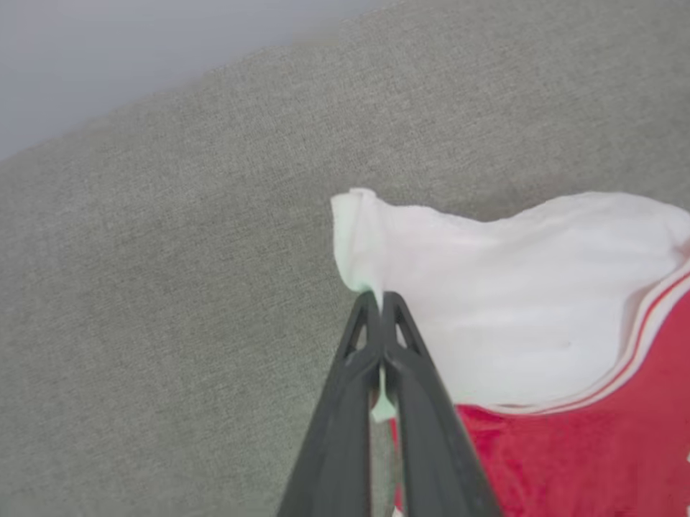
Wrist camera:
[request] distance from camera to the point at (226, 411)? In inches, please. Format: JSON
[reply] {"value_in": 7.0}
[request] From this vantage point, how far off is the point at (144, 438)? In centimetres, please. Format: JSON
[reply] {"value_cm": 18.1}
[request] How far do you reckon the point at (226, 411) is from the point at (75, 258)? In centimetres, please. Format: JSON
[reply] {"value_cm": 11.6}
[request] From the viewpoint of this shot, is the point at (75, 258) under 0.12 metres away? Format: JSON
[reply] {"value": false}
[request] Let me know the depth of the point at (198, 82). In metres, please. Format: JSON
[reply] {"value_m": 0.211}
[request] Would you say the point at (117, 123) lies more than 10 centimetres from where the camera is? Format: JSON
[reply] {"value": true}
